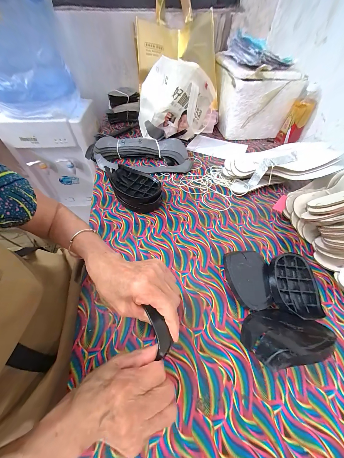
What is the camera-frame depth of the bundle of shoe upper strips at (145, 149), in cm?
54.9
